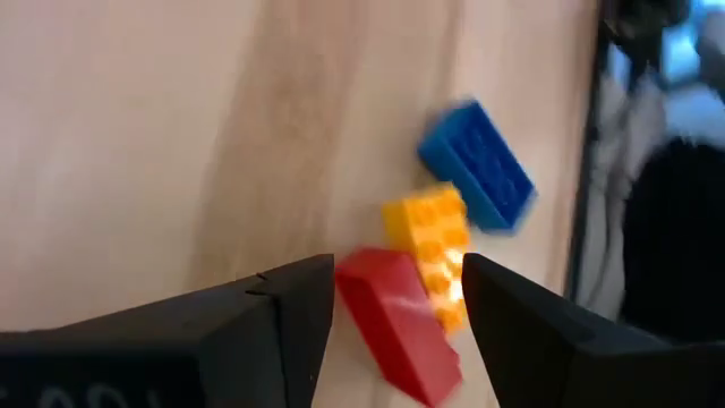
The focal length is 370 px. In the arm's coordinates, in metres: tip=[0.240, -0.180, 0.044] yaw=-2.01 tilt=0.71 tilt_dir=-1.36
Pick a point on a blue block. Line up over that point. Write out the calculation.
Blue block: at (478, 167)
Going straight down, the gripper lands at: (323, 259)
Offset right in the image ~ 0.072 m
Offset up in the image ~ 0.042 m
Image right, in the arm's axes = (cos(yaw), sin(yaw)) = (cos(-2.01), sin(-2.01)) = (-0.425, -0.905)
Image up, in the arm's axes = (-sin(yaw), cos(yaw)) = (0.905, -0.425)
Move = offset right * image right + offset up * image up = 0.072 * (-0.425, -0.905) + 0.042 * (0.905, -0.425) = (0.007, -0.083) m
New position = tip + move = (0.240, -0.180) + (0.007, -0.083) = (0.247, -0.263) m
Distance to move = sqrt(0.007**2 + (-0.083)**2) = 0.083 m
Lined up already (within 0.02 m)? 0.083 >= 0.02, so no
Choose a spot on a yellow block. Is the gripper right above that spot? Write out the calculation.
Yellow block: at (432, 237)
Going straight down, the gripper lands at: (323, 259)
Offset right in the image ~ 0.040 m
Offset up in the image ~ 0.009 m
Image right, in the arm's axes = (cos(yaw), sin(yaw)) = (cos(-2.01), sin(-2.01)) = (-0.425, -0.905)
Image up, in the arm's axes = (-sin(yaw), cos(yaw)) = (0.905, -0.425)
Move = offset right * image right + offset up * image up = 0.040 * (-0.425, -0.905) + 0.009 * (0.905, -0.425) = (-0.009, -0.040) m
New position = tip + move = (0.240, -0.180) + (-0.009, -0.040) = (0.231, -0.220) m
Distance to move = sqrt((-0.009)**2 + (-0.040)**2) = 0.041 m
Lined up (within 0.02 m)? 0.041 >= 0.02, so no
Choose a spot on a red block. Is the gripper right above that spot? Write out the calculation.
Red block: at (394, 323)
Going straight down, the gripper lands at: (323, 259)
Offset right in the image ~ 0.014 m
Offset up in the image ~ -0.022 m
Image right, in the arm's axes = (cos(yaw), sin(yaw)) = (cos(-2.01), sin(-2.01)) = (-0.425, -0.905)
Image up, in the arm's axes = (-sin(yaw), cos(yaw)) = (0.905, -0.425)
Move = offset right * image right + offset up * image up = 0.014 * (-0.425, -0.905) + (-0.022) * (0.905, -0.425) = (-0.026, -0.003) m
New position = tip + move = (0.240, -0.180) + (-0.026, -0.003) = (0.214, -0.183) m
Distance to move = sqrt((-0.026)**2 + (-0.003)**2) = 0.026 m
Lined up (within 0.02 m)? 0.026 >= 0.02, so no
